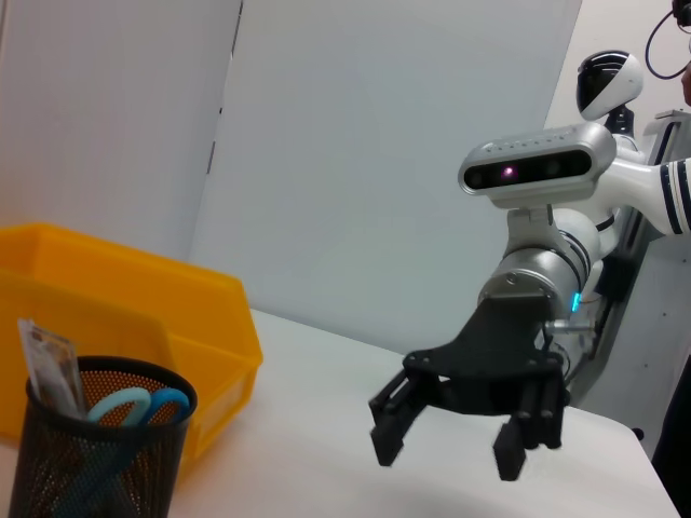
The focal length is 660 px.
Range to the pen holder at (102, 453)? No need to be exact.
about 0.30 meters

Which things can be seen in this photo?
There is a yellow-orange plastic bin, a black mesh cup with blue-handled items in it, a robot arm with a black gripper and a camera, and a white table.

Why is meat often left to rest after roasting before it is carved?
Resting helps the meat keep more of its juices when it is cut.

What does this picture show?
A white robot arm with a black two-fingered gripper and a camera reaches over a white table that holds a yellow bin and a black mesh cup.

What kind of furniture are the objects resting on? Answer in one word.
Table

